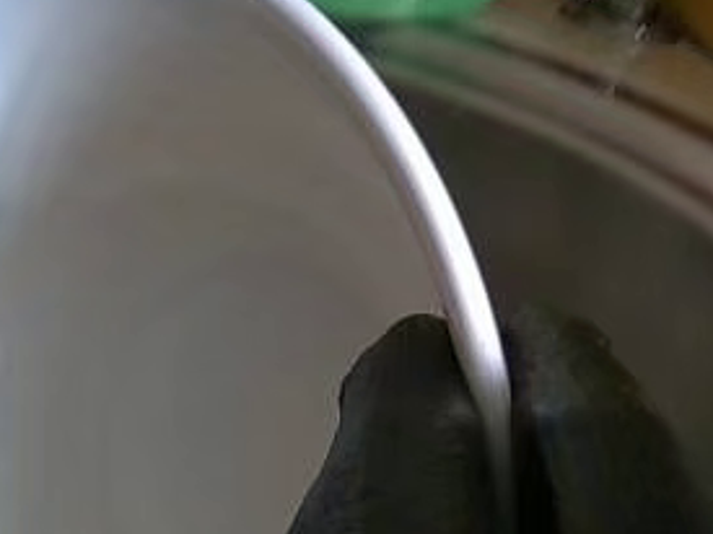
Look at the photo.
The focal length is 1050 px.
Input: The spot at <169, 237> is how far from the camera? (in cm)
Output: 15.1
Input: From where the camera is, is the spot at <19, 491> the more distant one compared to the spot at <146, 81>?
Output: Yes.
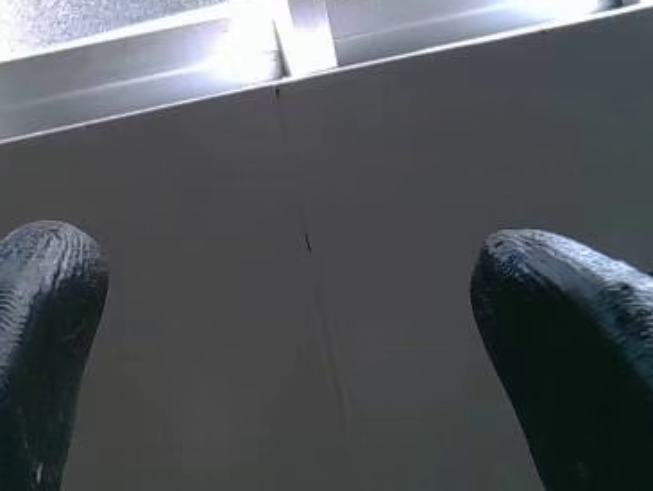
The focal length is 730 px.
Input: The spot at <20, 427> is how far from the camera? (in cm)
Output: 6.6
Input: From where the camera is, is the spot at <634, 169> the more distant one compared to the spot at <97, 160>?
Output: Yes.
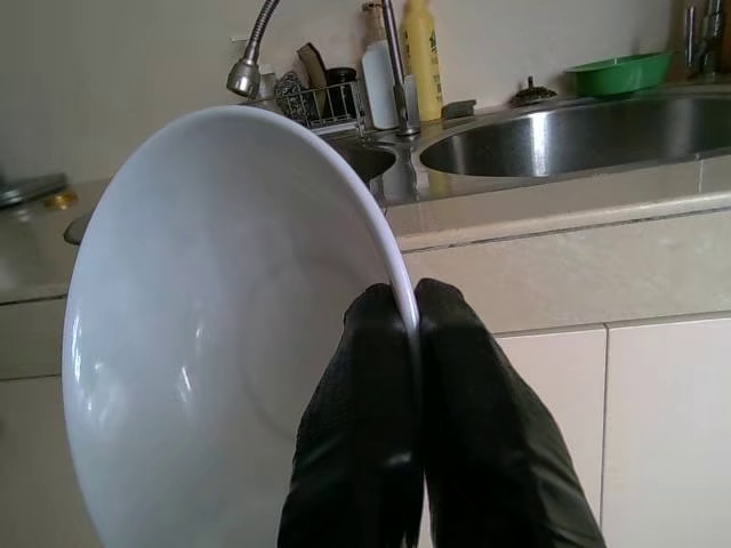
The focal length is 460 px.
Input: The spot at <152, 510> is how far from the camera? (in cm)
Output: 14.0
Input: From where the camera is, is the spot at <398, 94> the more distant one compared to the spot at <304, 238>?
Output: Yes.
